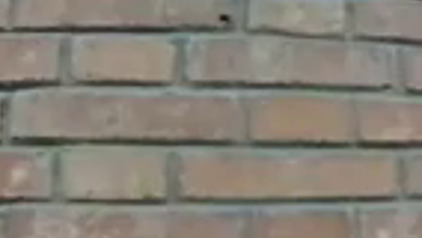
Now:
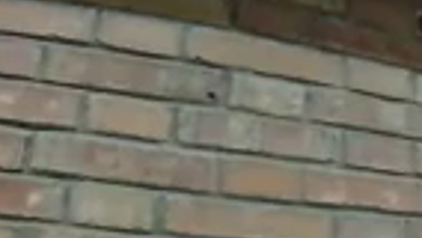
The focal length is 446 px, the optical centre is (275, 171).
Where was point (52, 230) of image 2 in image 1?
[42, 211]
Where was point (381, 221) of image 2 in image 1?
out of view
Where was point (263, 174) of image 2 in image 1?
[301, 110]
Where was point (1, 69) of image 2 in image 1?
out of view
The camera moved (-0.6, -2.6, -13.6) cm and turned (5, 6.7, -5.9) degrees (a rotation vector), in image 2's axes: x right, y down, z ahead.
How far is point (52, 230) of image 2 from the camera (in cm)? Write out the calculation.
Match in image 1: (42, 211)
Lens distortion: too large to triangulate
Depth: about 51.5 cm
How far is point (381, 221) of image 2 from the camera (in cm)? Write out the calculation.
Match in image 1: out of view, so can't triangulate
Depth: about 64.5 cm
